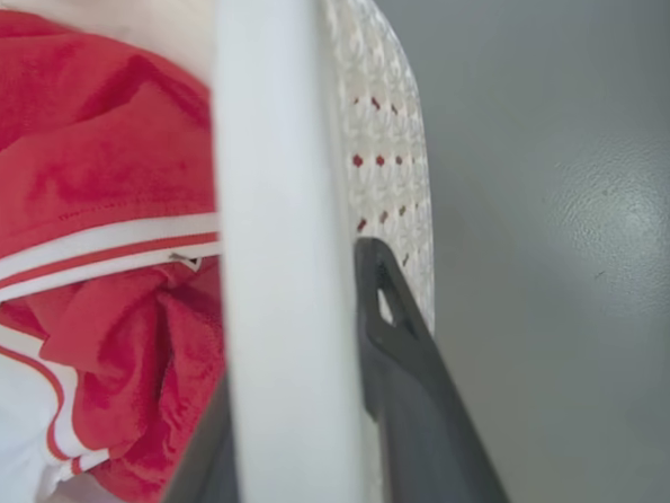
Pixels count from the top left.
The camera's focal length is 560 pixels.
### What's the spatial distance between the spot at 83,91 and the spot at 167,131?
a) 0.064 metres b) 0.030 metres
b) 0.030 metres

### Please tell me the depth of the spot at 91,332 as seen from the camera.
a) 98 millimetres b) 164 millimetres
b) 164 millimetres

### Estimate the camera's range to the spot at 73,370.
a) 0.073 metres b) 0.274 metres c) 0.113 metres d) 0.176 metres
d) 0.176 metres

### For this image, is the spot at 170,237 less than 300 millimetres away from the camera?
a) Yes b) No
a) Yes

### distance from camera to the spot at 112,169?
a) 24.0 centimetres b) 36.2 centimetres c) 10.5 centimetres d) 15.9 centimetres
d) 15.9 centimetres

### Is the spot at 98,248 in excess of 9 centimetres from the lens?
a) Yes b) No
a) Yes

